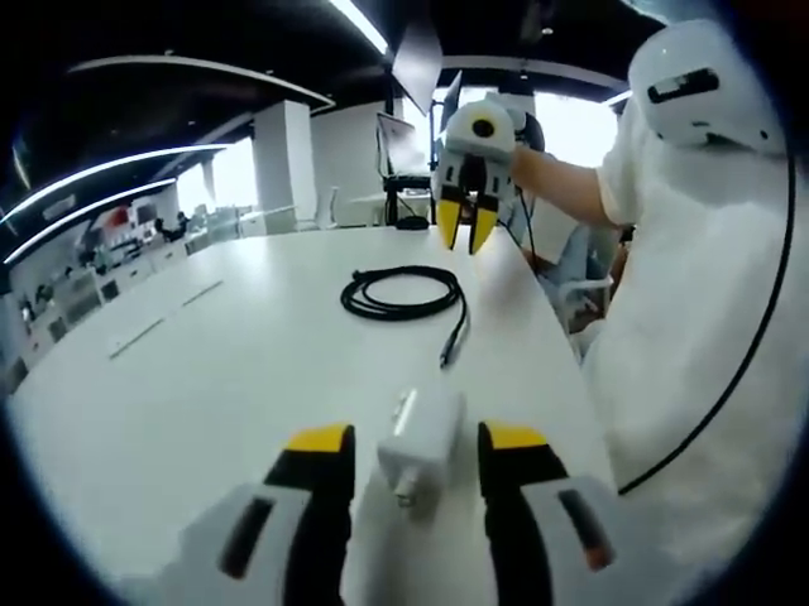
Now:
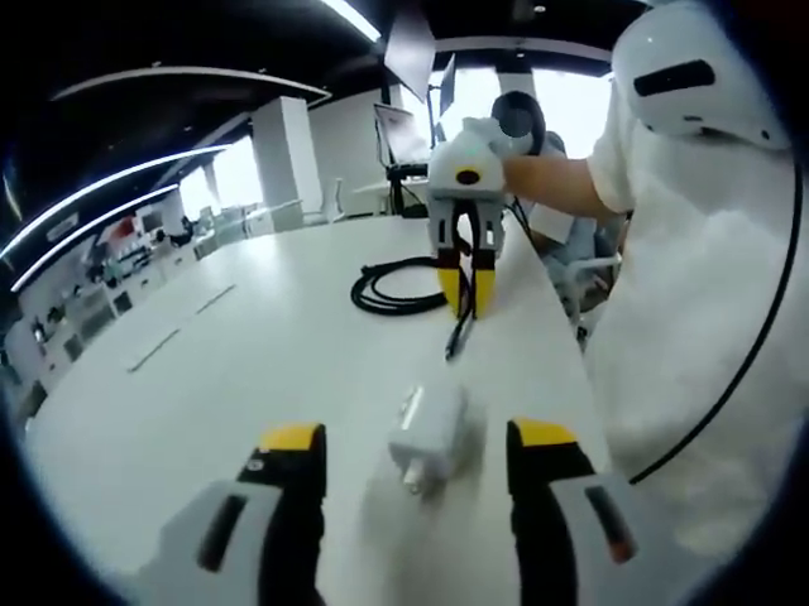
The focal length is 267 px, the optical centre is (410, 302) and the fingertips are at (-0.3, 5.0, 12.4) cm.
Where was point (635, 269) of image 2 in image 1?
[637, 275]
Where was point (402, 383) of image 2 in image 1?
[394, 387]
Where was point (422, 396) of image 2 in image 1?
[416, 400]
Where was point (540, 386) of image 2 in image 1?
[536, 395]
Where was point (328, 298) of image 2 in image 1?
[318, 301]
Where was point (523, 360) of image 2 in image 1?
[519, 368]
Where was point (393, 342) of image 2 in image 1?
[384, 347]
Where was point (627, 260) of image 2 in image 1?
[629, 268]
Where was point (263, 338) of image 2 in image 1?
[248, 335]
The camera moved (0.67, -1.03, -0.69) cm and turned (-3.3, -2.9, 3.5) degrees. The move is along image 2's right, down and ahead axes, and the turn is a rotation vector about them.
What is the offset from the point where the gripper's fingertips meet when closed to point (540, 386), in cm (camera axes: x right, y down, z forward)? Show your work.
In image 1: (536, 395)
Lens distortion: large, but it has little effect on this depth
Corrected for the turn = (536, 395) rotated by (3.3, 2.9, -3.5) degrees = (556, 372)
Parallax in x = 556 - 540 = 16 px
Pixels from centre = 556 - 410 = 146 px
Depth = (focal length * move right - pixels from centre * move ahead) / parallax = (267 * 0.67 - 146 * (-0.69)) / 16 = (178.89 - (-100.74)) / 16 = 279.63 / 16 = 17.5 cm
Right of the camera ≈ 9.7 cm
Down from the camera ≈ 6.3 cm
From the fingertips = (right, down, depth) - fingertips = (9.7, 6.3, 17.5) - (-0.3, 5.0, 12.4) = (10.0, 1.3, 5.1) cm
If I closed now, would that point be between the fingertips? no
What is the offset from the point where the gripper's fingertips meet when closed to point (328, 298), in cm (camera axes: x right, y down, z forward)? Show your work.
In image 1: (318, 301)
Lens distortion: small
Corrected for the turn = (318, 301) rotated by (3.3, 2.9, -3.5) degrees = (332, 291)
Parallax in y = 291 - 298 = -7 px, too small to triangulate
Depth by eye ≈ 34.8 cm
Right of the camera ≈ -11.1 cm
Down from the camera ≈ -0.5 cm
From the fingertips = (right, down, depth) - fingertips = (-11.1, -0.5, 34.8) - (-0.3, 5.0, 12.4) = (-10.8, -5.5, 22.4) cm
If I closed now, would that point be between the fingertips? no
